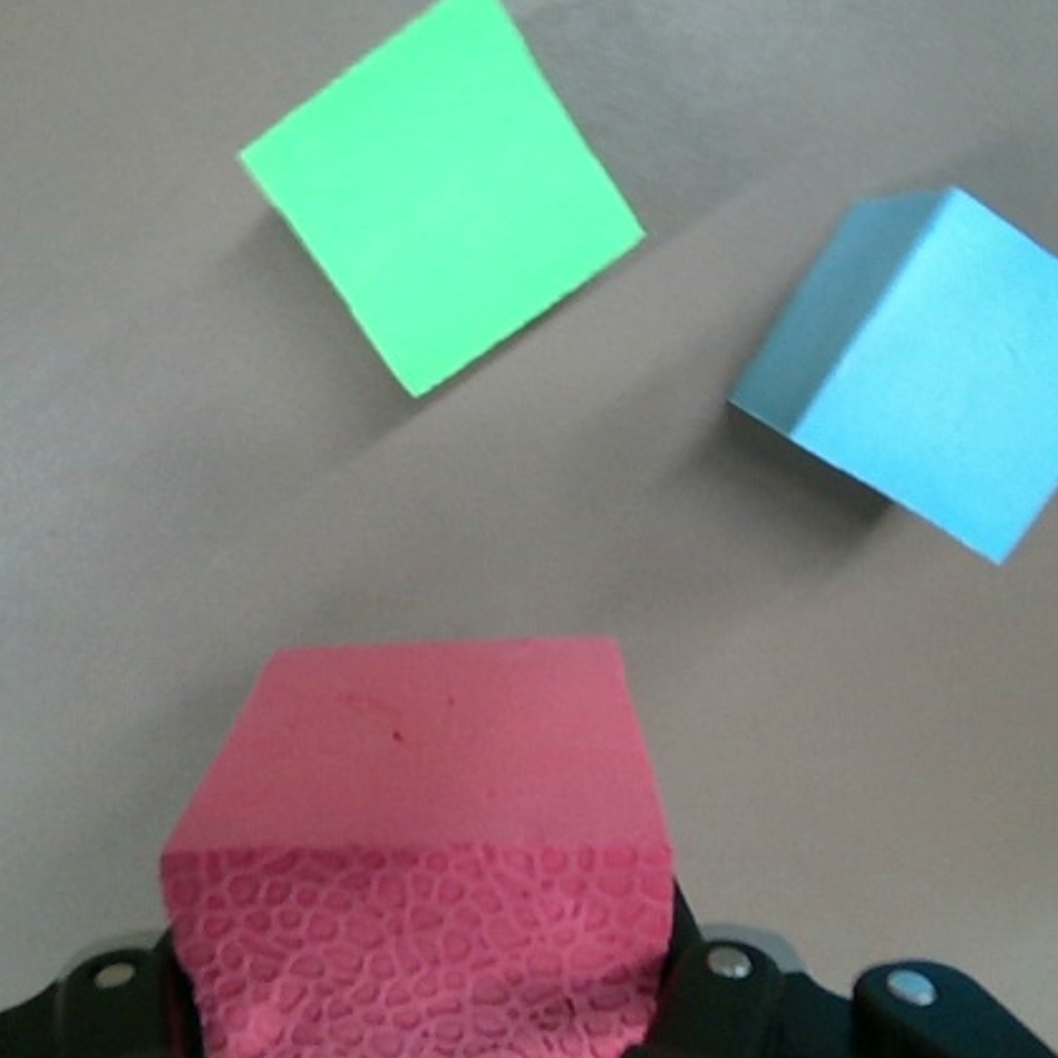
Prompt: If the red block at <416, 857> were turned to face away from the light blue block at <943, 358>, which way would it face in the image, right or left?
Response: left

Prompt: If a cloth is pulled across the picture starting from the right edge, which gets covered first: the green block at <434, 177> or the light blue block at <943, 358>?
Response: the light blue block

Prompt: Suppose the image is rotated 180 degrees. Which of the light blue block at <943, 358> or the red block at <416, 857> would end up nearer the bottom edge?
Response: the light blue block

Prompt: Someone says the red block at <416, 857> is nearer to the camera than the light blue block at <943, 358>. Are they right?
Response: yes

